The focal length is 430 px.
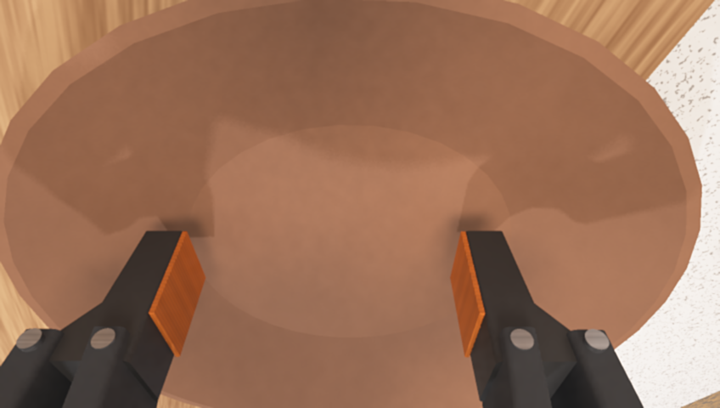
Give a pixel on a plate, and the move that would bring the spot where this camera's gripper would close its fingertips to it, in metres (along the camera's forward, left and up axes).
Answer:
(347, 187), offset (-0.003, -0.006, 0.019)

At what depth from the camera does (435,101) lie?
3.63 inches

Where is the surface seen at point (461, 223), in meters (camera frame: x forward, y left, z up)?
(0.127, -0.030, -0.006)

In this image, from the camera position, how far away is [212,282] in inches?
5.72

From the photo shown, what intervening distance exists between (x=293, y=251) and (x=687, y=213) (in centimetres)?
10.3

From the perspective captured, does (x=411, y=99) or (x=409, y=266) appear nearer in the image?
(x=411, y=99)

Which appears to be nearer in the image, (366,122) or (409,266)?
(366,122)

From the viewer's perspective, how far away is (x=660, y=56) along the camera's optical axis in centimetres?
9.6

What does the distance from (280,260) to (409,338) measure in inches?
2.60

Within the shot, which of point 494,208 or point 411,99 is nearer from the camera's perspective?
point 411,99

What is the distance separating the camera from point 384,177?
11.4cm

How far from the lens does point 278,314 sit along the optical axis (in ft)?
0.52

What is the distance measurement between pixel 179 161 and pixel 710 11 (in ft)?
0.40

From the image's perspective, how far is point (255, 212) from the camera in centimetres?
12.2

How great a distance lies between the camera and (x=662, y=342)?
0.616 ft

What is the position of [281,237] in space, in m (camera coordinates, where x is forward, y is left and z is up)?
(0.130, 0.024, -0.010)

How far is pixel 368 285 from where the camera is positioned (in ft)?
0.48

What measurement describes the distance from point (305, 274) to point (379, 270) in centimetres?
2.5
